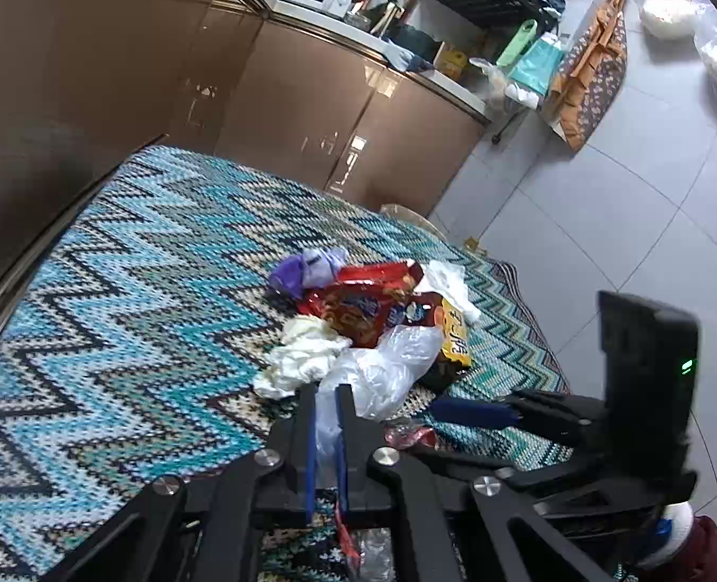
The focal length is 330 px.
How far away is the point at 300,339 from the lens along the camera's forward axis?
192mm

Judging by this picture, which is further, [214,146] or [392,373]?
[214,146]

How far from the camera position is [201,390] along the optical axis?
0.156 meters

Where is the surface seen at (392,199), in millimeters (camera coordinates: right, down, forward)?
(141, -370, 1289)

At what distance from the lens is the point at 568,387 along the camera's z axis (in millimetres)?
382

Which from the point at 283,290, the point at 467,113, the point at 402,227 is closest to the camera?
the point at 283,290

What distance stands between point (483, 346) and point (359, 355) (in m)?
0.237

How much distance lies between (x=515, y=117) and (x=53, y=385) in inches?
51.66

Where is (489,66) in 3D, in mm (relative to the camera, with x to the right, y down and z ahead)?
(513, -843, 942)

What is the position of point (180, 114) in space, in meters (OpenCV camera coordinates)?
(-0.568, -0.598, 0.846)

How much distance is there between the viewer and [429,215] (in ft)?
4.448

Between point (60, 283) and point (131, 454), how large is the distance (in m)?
0.121

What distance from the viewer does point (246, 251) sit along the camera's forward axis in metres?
0.261

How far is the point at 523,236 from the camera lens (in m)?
1.029

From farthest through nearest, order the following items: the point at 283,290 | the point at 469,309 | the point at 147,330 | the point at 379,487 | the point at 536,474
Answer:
1. the point at 469,309
2. the point at 283,290
3. the point at 147,330
4. the point at 536,474
5. the point at 379,487

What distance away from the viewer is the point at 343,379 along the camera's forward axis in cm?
14.0

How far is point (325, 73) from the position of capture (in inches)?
36.52

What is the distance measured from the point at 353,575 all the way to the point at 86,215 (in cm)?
31.1

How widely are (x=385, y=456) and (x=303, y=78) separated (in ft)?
3.812

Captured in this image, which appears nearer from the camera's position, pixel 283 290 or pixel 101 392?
pixel 101 392

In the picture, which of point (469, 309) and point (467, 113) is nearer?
point (469, 309)

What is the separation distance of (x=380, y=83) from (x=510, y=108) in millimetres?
468

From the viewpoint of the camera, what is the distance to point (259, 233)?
28.7cm
